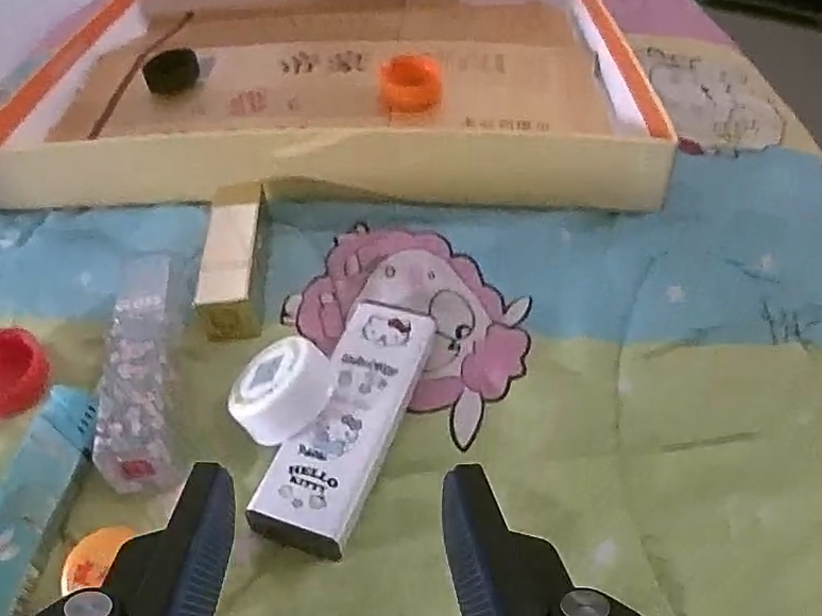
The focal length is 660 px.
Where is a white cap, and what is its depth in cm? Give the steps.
Location: (280, 391)
Opposite edges: (244, 427), (320, 351)
Size in the image = sqrt((320 - 244)^2 + (427 - 351)^2) = 107 px
Physical size: about 2.8 cm
Depth = focal length * physical size / size in the image = 660 * 2.8 / 107 = 17.3 cm
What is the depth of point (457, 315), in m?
0.21
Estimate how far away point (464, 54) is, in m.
0.32
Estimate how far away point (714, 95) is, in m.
0.30
